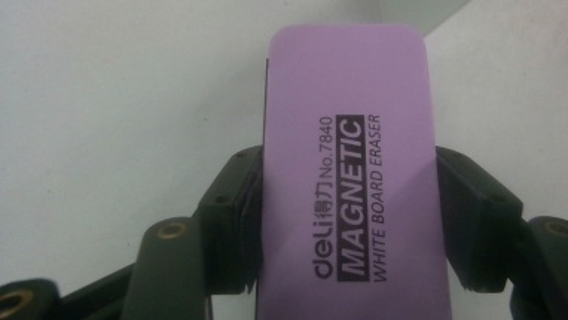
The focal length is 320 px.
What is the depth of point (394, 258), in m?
0.075
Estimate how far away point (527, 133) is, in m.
0.159
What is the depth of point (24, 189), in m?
0.146
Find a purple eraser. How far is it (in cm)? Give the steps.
Position in the image: (353, 273)
Opposite edges: (263, 177), (436, 177)
Span in pixels = 436 - 263 = 173 px
Actual span ≈ 4.3 cm
Distance = focal length * actual span / span in pixels = 320 * 4.3 / 173 = 8.0 cm
